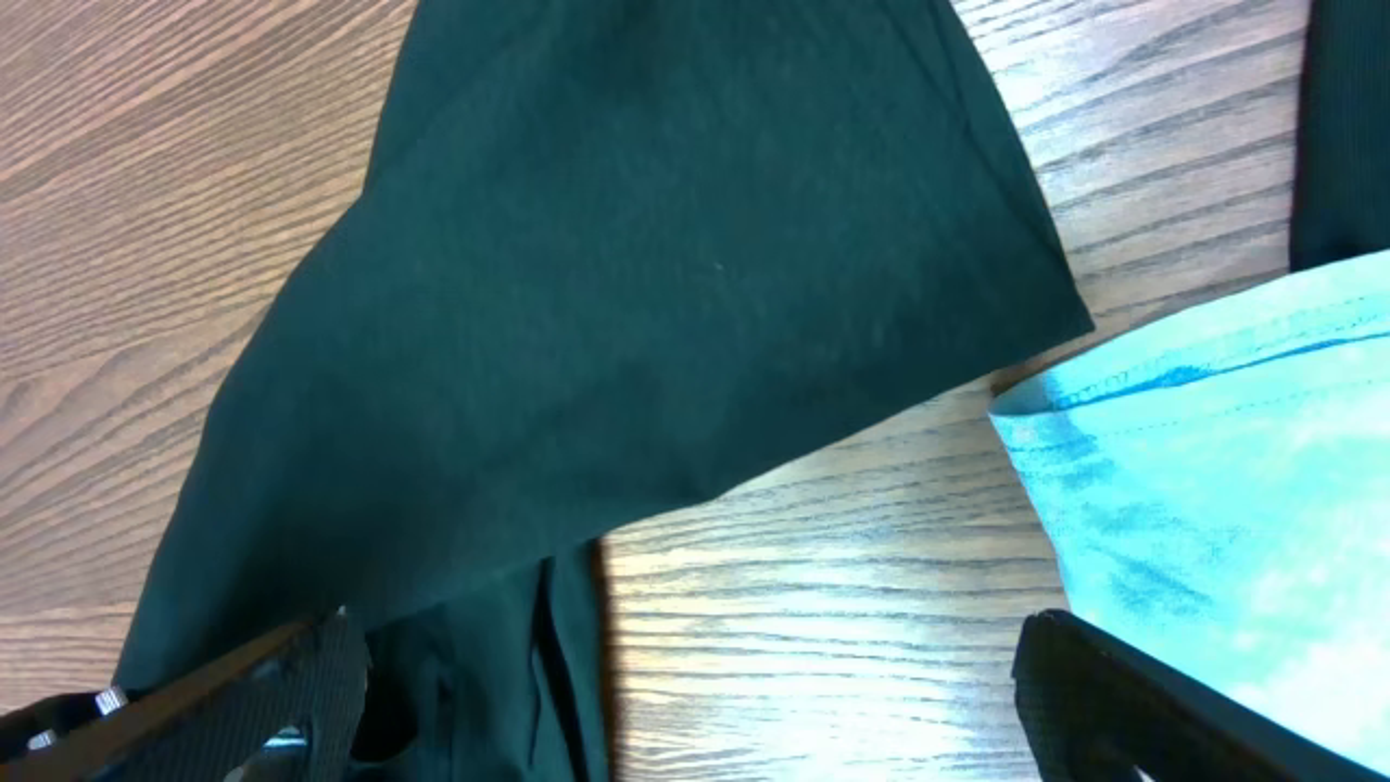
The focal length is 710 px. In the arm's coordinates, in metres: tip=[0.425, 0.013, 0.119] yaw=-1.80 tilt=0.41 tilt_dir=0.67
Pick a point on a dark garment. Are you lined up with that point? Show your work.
Dark garment: pixel (691, 242)
Spot straight below the gripper: (826, 435)
Error right in the image ~ -0.043 m
Error up in the image ~ 0.058 m
Image right, in the arm's axes = (cos(yaw), sin(yaw)) = (cos(-1.80), sin(-1.80)) = (-0.227, -0.974)
Image up, in the arm's axes = (-sin(yaw), cos(yaw)) = (0.974, -0.227)
Move = error right * image right + error up * image up = -0.043 * (-0.227, -0.974) + 0.058 * (0.974, -0.227) = (0.066, 0.029) m
Goal = tip + move = (0.425, 0.013) + (0.066, 0.029) = (0.491, 0.042) m
Length of the move = sqrt(0.066**2 + 0.029**2) = 0.072 m
Lined up (within 0.02 m)? 0.072 >= 0.02, so no
